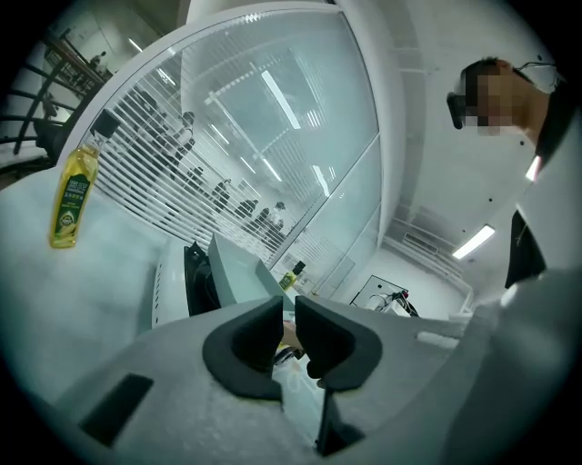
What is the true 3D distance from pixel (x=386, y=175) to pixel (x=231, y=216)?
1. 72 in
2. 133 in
1

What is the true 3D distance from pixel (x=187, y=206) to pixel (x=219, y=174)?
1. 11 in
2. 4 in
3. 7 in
3

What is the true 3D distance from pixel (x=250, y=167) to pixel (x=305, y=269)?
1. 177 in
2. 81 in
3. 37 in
3

